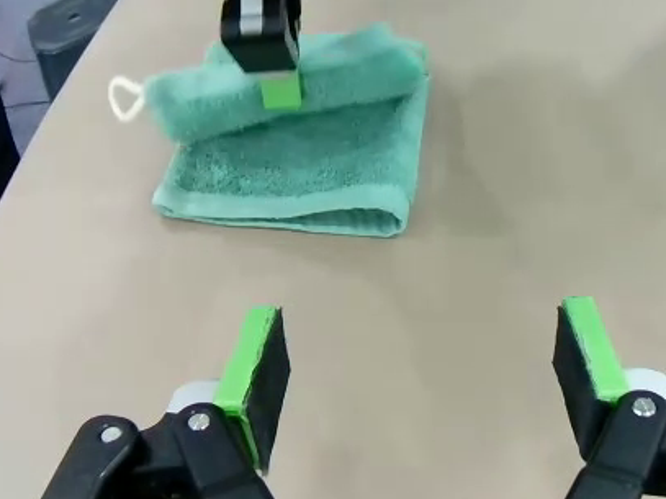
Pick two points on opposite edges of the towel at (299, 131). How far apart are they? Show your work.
Physical span ~ 17.0 cm
Edge pixels: (166, 131), (421, 131)
Span in the image = 421 - 166 = 255 px
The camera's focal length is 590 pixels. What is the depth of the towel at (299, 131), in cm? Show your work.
Depth = focal length * physical span / span in the image = 590 * 17.0 / 255 = 39.3 cm
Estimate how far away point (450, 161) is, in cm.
40.9
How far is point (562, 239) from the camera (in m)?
0.367
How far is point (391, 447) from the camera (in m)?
0.278
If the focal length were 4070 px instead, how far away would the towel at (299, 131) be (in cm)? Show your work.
Depth = focal length * physical span / span in the image = 4070 * 17.0 / 255 = 271.3 cm
